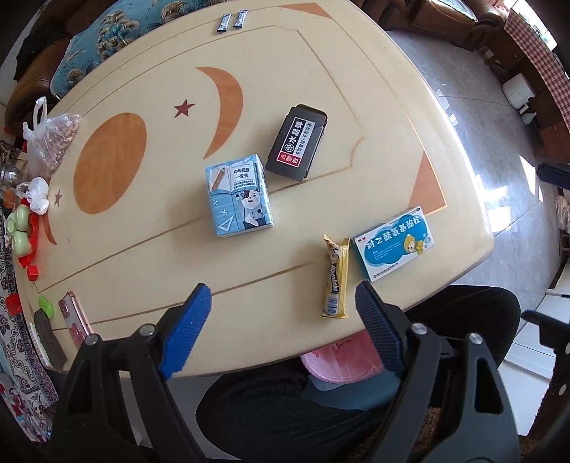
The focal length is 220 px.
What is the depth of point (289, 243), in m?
0.278
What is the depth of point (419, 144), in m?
0.291
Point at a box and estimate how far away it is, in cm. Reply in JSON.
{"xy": [238, 195], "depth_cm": 23.7}
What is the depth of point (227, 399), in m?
0.310
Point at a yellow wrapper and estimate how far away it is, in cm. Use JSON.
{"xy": [335, 301], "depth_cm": 24.5}
